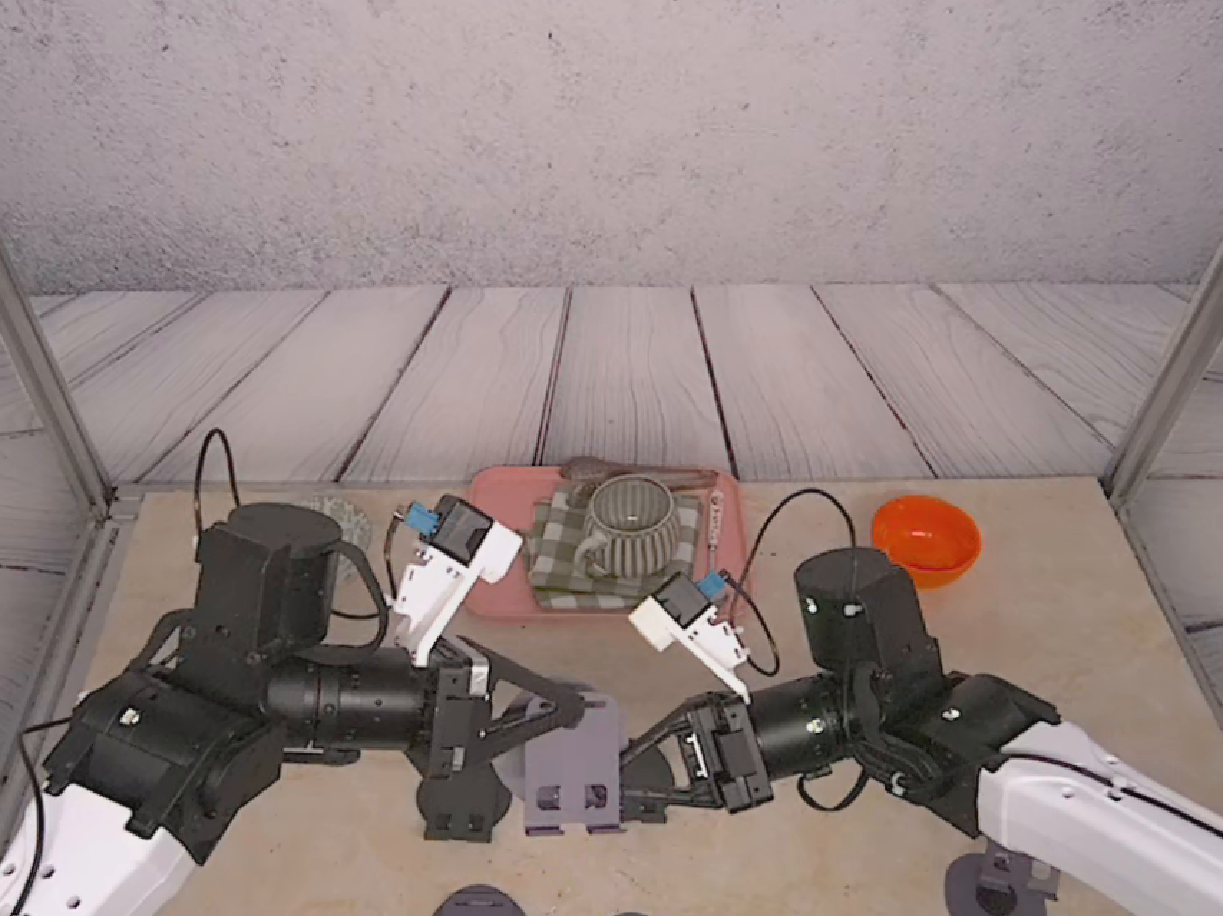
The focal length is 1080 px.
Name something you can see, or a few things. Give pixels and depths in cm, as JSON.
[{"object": "striped ceramic cup", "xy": [634, 538], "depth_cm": 108.1}, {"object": "brown wooden spoon", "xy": [588, 468], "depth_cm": 124.0}]
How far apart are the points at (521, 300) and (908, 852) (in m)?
0.639
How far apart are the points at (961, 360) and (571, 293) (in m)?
0.426
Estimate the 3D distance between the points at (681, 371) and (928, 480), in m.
0.337
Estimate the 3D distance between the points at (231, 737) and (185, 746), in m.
0.022
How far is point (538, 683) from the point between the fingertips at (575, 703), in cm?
3.2
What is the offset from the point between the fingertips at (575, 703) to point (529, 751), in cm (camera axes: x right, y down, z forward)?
-2.7, 2.8, -0.4
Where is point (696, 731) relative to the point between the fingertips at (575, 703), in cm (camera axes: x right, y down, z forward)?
7.4, 2.1, 2.7
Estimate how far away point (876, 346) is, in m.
1.139
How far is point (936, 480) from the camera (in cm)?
126.5
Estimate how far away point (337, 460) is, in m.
1.249
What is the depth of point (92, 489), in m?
1.249
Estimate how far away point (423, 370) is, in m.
1.156
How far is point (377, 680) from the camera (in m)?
0.569
